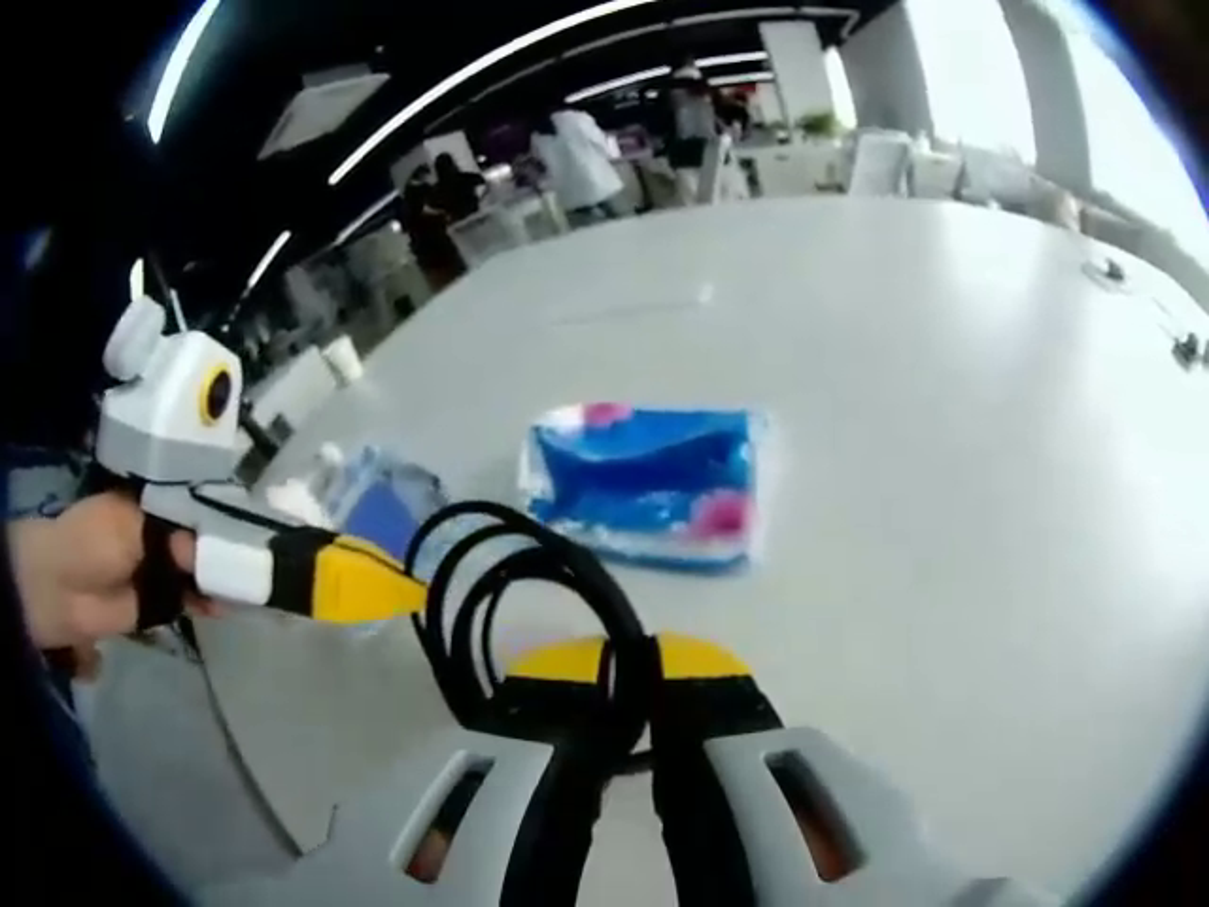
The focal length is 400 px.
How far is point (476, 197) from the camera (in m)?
2.507
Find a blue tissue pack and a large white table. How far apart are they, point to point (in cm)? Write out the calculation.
Blue tissue pack: at (652, 482), depth ~ 21.4 cm
Large white table: at (945, 378), depth ~ 21.4 cm
Offset in the image plane ~ 22.7 cm
Depth offset = 21.4 - 21.4 = 0.0 cm
Total distance = sqrt(offset in the image plane**2 + depth offset**2) = sqrt(22.7**2 + 0.0**2) = 22.7 cm
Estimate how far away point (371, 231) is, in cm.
353.8
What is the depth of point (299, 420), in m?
1.534
